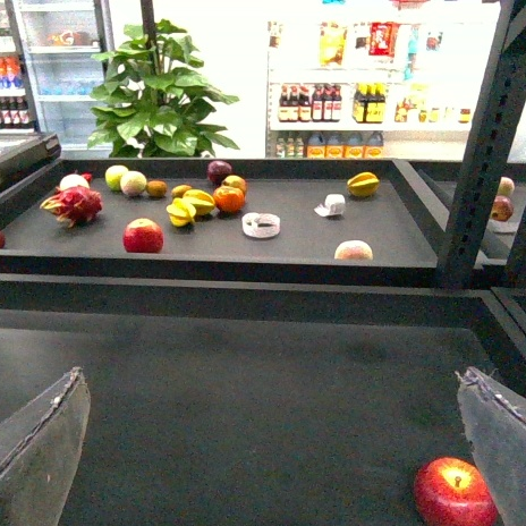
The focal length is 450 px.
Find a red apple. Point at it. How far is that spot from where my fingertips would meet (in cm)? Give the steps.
Where the fingertips would meet: pixel (262, 379), depth ≈ 10.0 cm
Red apple: pixel (142, 232), depth ≈ 106.5 cm
Forward = object depth - fingertip depth = 106.5 - 10.0 = 96.5 cm
Right of the fingertips ≈ -20.9 cm
Down from the fingertips ≈ -12.8 cm
Distance = sqrt(forward^2 + right^2 + down^2) = sqrt(96.5^2 + (-20.9)^2 + (-12.8)^2) = 99.6 cm
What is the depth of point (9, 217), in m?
1.293
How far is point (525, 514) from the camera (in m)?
0.080
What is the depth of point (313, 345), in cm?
77.1
